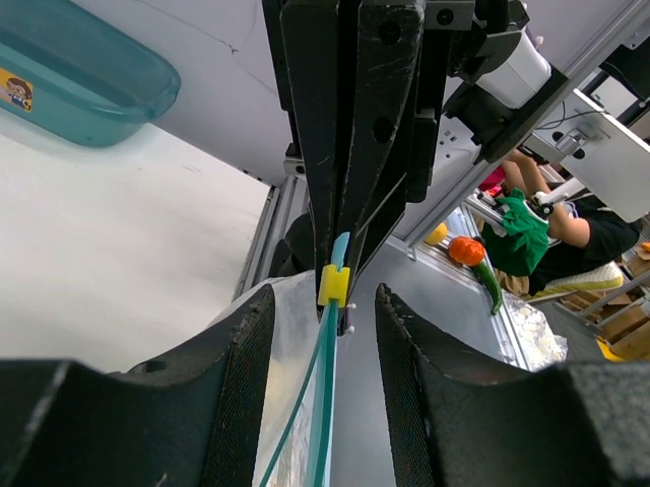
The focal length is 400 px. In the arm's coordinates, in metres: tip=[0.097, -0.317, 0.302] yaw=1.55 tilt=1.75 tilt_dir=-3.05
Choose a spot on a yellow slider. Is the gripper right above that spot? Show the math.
Yellow slider: at (334, 285)
Where the gripper would land: (322, 295)
Gap right in the picture ≈ 0.003 m
Gap up in the picture ≈ 0.004 m
Picture right, in the arm's axes = (cos(yaw), sin(yaw)) = (cos(1.55), sin(1.55)) = (0.021, 1.000)
Picture up, in the arm's axes = (-sin(yaw), cos(yaw)) = (-1.000, 0.021)
Move = gap right × picture right + gap up × picture up = 0.003 × (0.021, 1.000) + 0.004 × (-1.000, 0.021) = (-0.004, 0.003) m
Target = tip + move = (0.097, -0.317) + (-0.004, 0.003) = (0.093, -0.314) m
Distance to move = √((-0.004)² + 0.003²) = 0.005 m
Lined up (within 0.02 m)? 0.005 < 0.02, so yes
